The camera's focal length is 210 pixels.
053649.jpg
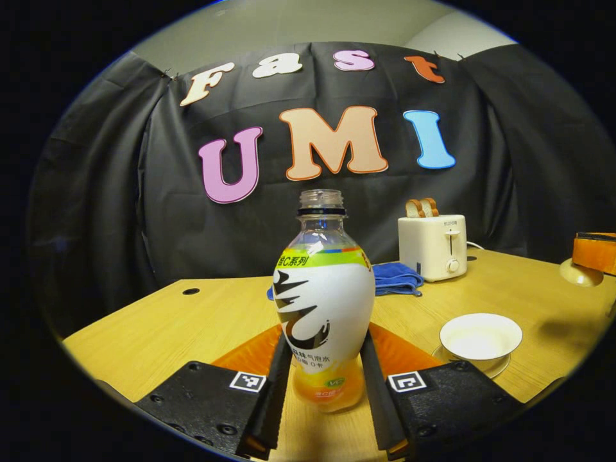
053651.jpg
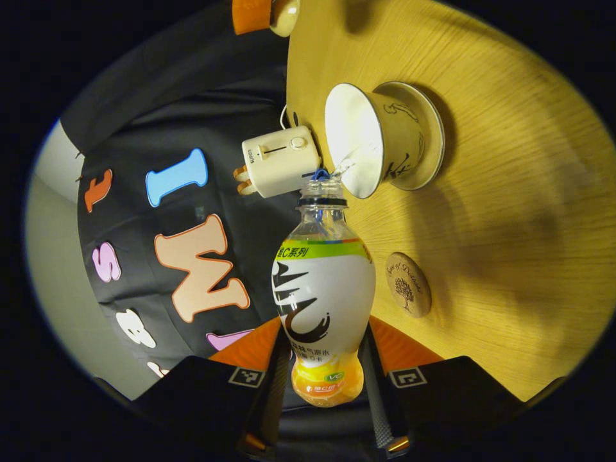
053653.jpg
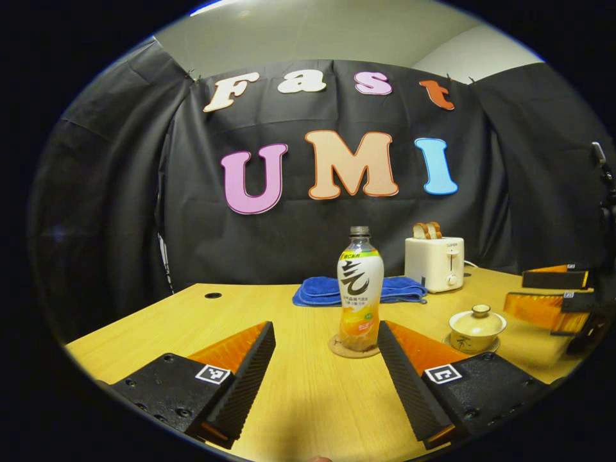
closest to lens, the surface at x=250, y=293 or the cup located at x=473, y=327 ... cup located at x=473, y=327
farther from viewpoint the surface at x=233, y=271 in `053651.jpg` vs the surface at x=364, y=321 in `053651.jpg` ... surface at x=233, y=271 in `053651.jpg`
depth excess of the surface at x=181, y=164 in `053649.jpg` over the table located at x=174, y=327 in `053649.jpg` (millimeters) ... 367
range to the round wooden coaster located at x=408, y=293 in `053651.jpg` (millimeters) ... 213
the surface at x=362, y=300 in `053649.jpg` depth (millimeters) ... 97
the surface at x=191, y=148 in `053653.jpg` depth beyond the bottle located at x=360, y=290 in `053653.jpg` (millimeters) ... 460
